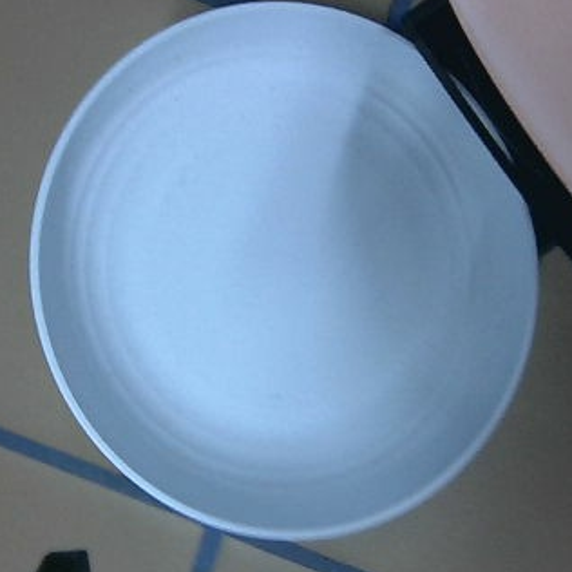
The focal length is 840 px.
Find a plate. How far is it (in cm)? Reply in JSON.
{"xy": [286, 265], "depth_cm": 36.6}
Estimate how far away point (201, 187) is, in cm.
36.0
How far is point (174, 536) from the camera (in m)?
0.42
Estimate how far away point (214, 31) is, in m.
0.32
